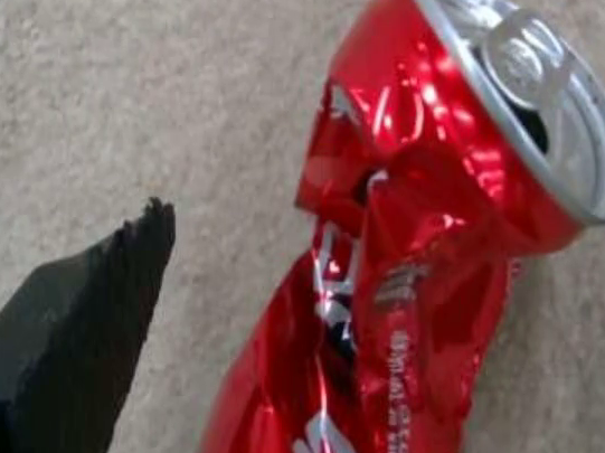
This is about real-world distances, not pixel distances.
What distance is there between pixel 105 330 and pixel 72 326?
11 mm

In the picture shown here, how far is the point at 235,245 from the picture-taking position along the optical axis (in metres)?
0.16

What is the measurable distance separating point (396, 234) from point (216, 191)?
0.09 meters

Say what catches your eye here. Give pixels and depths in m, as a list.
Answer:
- crushed red can (408, 293): 0.098 m

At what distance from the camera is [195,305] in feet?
0.54

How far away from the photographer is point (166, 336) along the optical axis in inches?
6.49

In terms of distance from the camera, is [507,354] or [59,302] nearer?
[59,302]

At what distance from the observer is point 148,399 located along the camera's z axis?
0.16 metres

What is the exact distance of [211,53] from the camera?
0.581 feet

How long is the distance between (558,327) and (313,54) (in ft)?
0.30

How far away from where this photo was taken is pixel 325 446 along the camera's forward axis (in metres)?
0.10

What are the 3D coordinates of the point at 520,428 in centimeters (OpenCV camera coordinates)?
(5.5, 3.8, 13.2)

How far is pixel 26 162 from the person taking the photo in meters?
0.19

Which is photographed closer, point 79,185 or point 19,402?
point 19,402

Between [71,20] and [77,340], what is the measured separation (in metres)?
0.13

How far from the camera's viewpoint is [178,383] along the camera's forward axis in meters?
0.16

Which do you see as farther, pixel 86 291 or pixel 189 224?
pixel 189 224

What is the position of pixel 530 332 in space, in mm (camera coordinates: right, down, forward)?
(59, 21, 136)
